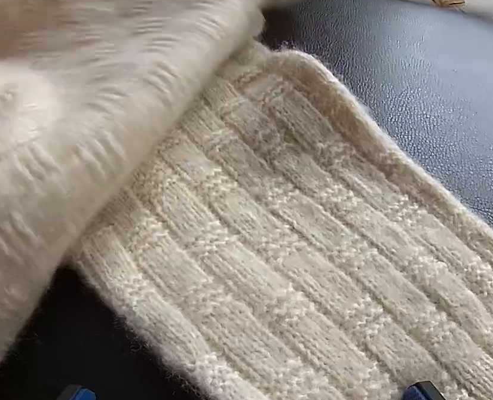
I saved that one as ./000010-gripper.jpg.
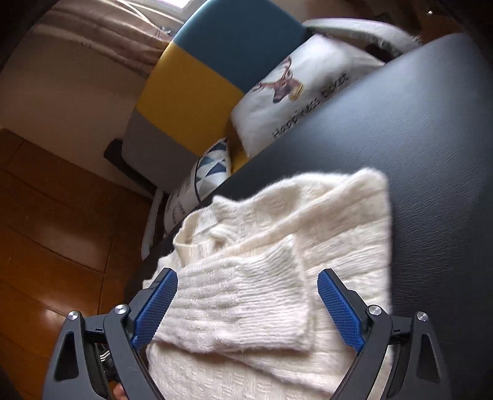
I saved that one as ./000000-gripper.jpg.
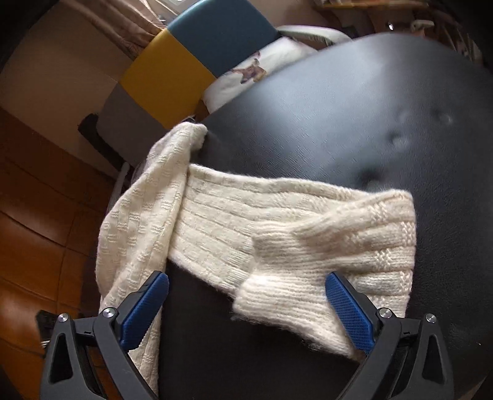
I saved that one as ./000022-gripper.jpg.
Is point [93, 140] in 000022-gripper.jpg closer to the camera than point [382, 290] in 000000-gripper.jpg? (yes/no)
No
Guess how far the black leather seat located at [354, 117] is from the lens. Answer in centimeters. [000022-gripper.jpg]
Approximately 17.9 cm
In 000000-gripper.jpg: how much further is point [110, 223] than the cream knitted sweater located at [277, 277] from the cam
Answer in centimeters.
Approximately 98.0 cm
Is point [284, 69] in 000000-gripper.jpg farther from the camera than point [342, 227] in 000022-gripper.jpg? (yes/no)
Yes
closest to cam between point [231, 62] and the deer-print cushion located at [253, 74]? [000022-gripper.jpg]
The deer-print cushion located at [253, 74]
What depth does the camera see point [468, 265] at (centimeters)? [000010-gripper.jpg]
Approximately 11.6 cm
